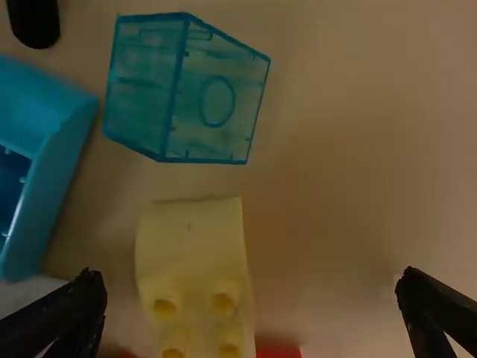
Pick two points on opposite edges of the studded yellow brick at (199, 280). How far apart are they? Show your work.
Physical size ≈ 3.6 cm
Edges: (137, 286), (249, 276)
Size in the image = sqrt((249 - 137)^2 + (286 - 276)^2) = 112 px
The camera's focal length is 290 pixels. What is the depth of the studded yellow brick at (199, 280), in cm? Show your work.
Distance = focal length * physical size / size in the image = 290 * 3.6 / 112 = 9.3 cm
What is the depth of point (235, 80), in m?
0.080
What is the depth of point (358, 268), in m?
0.105
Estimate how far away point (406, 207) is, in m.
0.100
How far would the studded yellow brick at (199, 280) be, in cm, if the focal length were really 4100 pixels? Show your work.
Distance = focal length * physical size / size in the image = 4100 * 3.6 / 112 = 131.8 cm
